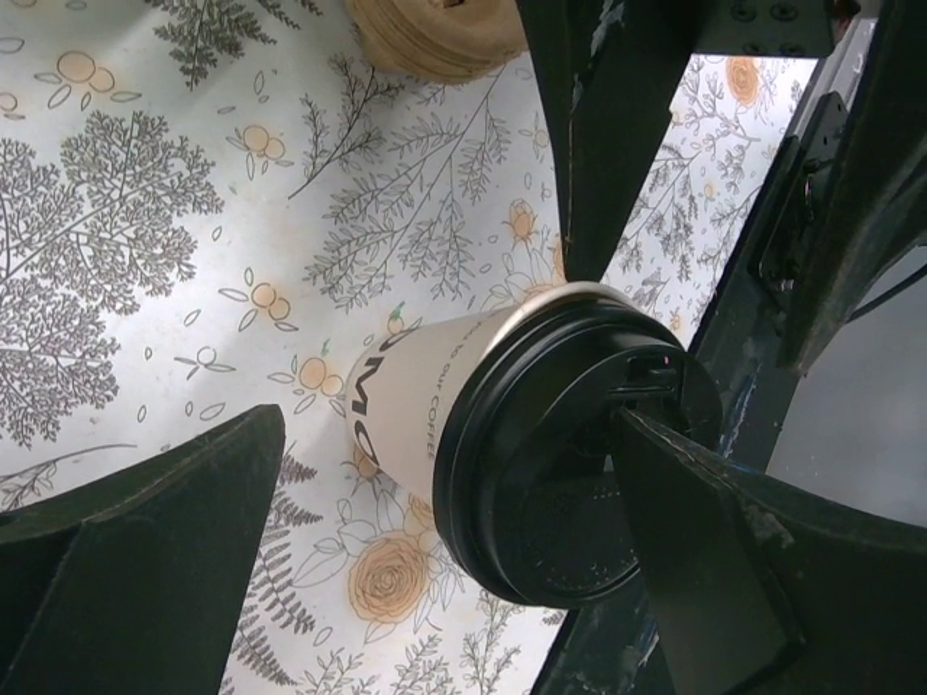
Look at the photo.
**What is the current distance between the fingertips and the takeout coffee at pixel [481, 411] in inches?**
I'd put it at 0.7 inches.

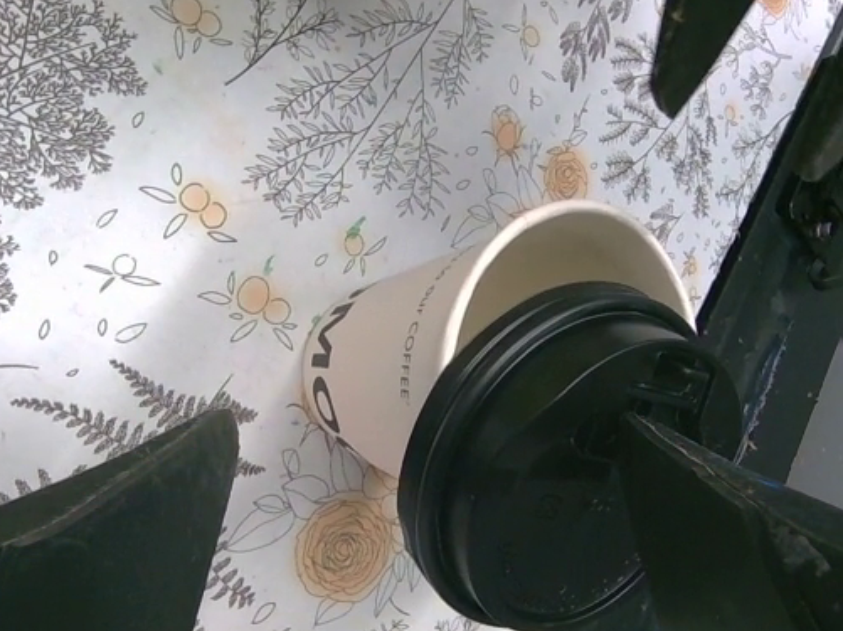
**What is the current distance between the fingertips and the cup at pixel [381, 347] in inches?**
I'd put it at 1.3 inches.

